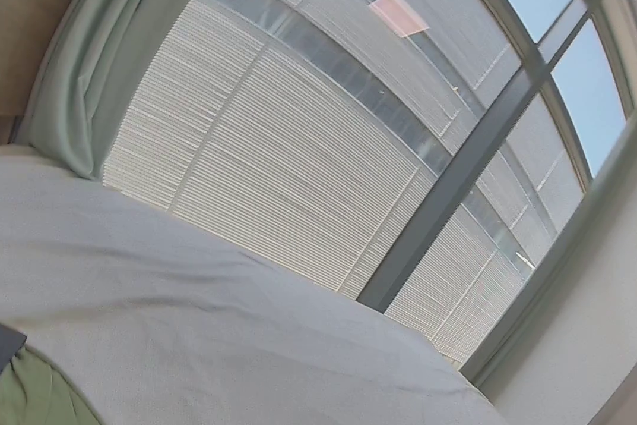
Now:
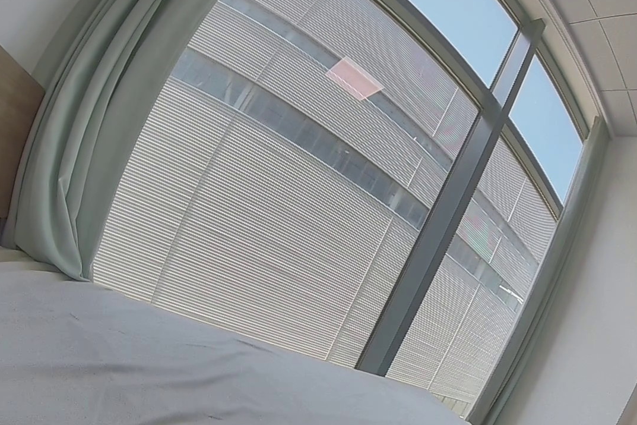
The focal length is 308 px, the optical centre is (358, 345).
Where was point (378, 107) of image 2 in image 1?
[418, 48]
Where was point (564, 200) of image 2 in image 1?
[595, 174]
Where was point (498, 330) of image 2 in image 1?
[505, 294]
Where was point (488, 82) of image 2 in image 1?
[536, 38]
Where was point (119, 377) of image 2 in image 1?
[116, 261]
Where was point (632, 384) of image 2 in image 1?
[627, 373]
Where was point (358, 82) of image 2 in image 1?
[402, 19]
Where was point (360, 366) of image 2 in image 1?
[359, 299]
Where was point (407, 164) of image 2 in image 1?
[442, 113]
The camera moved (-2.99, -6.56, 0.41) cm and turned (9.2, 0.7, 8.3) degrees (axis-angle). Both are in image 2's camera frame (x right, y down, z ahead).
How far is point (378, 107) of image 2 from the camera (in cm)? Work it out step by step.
Same point in image 1: (418, 48)
Lens distortion: too large to triangulate
Depth by eye: about 117.5 cm
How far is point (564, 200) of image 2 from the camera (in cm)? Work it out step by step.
Same point in image 1: (595, 174)
Lens distortion: too large to triangulate
Depth by eye: about 192.9 cm
